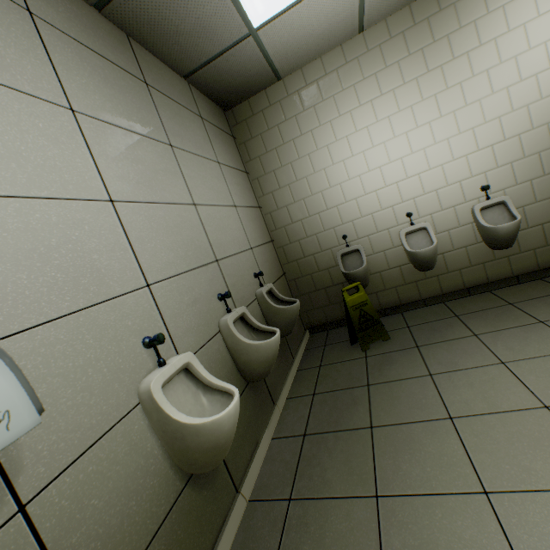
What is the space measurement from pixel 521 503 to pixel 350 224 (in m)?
2.90

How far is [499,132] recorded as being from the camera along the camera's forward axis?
9.73ft

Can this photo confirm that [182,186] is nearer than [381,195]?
Yes

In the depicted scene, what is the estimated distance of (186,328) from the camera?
1.70 meters

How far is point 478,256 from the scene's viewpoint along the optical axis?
3.26 metres

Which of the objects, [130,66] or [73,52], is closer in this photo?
[73,52]

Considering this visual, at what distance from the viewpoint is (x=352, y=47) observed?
10.4ft

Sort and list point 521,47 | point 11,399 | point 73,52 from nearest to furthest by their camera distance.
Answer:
point 11,399 < point 73,52 < point 521,47

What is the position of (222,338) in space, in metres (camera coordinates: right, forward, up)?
(-0.39, 2.02, -0.46)

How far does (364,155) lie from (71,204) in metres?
3.14

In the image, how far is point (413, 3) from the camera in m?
2.93

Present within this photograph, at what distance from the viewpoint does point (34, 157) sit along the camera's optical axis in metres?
1.17

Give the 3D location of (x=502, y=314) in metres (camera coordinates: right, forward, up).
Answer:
(2.23, 2.69, -0.39)

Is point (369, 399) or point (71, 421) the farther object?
point (369, 399)

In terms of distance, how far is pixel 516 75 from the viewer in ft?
9.29

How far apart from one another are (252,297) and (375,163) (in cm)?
224

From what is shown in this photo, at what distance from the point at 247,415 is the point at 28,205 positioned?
5.84 ft

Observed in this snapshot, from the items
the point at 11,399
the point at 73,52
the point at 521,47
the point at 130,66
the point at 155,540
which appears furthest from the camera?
the point at 521,47

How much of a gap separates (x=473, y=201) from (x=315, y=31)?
8.21 ft

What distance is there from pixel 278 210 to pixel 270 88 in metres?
1.52

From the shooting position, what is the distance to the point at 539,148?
2.90m

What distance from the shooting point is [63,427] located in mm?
969

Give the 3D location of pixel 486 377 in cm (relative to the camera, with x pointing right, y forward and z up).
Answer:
(152, 198, -74)
